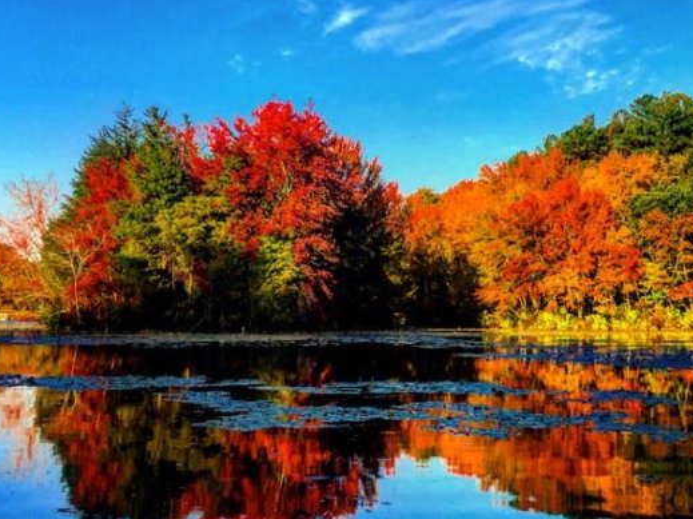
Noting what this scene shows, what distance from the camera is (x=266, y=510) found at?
809 centimetres

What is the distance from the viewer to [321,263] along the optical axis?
48.8 meters

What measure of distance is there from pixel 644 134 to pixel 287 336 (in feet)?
105

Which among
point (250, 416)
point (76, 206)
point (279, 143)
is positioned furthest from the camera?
point (76, 206)

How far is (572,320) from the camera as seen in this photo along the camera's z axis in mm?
52801

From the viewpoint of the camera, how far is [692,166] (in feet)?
169

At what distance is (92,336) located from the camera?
137 ft

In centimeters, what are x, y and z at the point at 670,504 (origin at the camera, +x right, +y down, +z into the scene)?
(332, 252, 803)

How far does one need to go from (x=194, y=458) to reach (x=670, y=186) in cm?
4638

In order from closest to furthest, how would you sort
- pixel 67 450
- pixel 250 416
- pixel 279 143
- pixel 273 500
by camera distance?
pixel 273 500, pixel 67 450, pixel 250 416, pixel 279 143

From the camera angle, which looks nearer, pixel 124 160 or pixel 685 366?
pixel 685 366

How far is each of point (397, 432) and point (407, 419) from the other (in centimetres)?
142

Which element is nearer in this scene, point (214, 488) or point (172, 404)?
point (214, 488)

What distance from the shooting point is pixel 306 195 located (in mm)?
47682

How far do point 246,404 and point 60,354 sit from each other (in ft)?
52.4

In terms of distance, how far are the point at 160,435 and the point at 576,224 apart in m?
41.9

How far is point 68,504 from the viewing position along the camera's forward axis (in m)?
8.42

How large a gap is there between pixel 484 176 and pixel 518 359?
47998mm

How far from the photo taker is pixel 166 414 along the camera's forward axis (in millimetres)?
14462

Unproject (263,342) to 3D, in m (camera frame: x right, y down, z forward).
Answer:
(-3.87, 3.91, 38.80)

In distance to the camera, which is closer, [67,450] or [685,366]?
[67,450]

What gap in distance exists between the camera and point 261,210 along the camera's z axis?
1920 inches

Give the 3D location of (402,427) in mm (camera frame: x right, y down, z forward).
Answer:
(935, 2774, 13311)
